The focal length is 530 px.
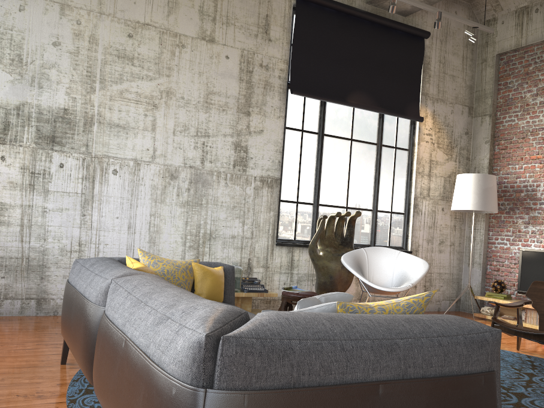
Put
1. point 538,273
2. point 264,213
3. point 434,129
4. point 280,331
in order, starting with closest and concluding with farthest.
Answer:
point 280,331 → point 264,213 → point 538,273 → point 434,129

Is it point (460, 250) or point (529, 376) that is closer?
point (529, 376)

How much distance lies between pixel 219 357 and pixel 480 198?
24.4 ft

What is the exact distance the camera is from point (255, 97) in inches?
284

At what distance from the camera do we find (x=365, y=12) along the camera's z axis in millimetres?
7984

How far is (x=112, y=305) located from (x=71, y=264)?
151 inches

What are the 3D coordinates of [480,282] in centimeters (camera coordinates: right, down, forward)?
(345, 131, 887)

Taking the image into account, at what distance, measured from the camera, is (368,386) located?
171cm

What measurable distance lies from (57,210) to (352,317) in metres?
4.88

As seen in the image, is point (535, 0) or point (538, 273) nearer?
point (538, 273)

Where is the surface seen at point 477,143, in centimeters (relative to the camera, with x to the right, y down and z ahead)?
(351, -103, 920)

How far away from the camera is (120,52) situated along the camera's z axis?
6.33 meters

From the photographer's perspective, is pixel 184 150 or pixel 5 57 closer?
pixel 5 57

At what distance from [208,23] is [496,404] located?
6.02m

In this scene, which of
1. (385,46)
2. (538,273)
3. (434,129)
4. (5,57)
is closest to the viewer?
(5,57)

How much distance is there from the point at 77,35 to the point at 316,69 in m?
3.29

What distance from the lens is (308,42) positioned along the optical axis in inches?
301

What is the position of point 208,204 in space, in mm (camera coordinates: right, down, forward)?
(-823, 5, 6865)

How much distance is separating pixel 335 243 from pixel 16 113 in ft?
13.9

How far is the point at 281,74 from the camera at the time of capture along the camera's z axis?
7.43 meters

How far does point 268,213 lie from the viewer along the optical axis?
7304mm

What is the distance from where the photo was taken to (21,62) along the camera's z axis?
5.79 m

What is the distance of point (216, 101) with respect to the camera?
6934 mm
